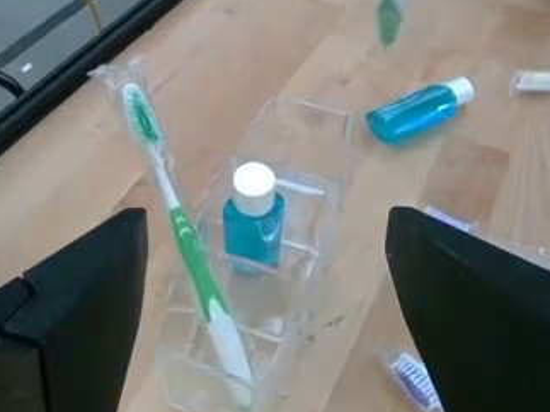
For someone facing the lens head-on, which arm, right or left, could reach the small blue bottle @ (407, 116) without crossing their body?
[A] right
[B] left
[B] left
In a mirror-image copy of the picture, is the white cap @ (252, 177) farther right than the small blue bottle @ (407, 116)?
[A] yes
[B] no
[A] yes
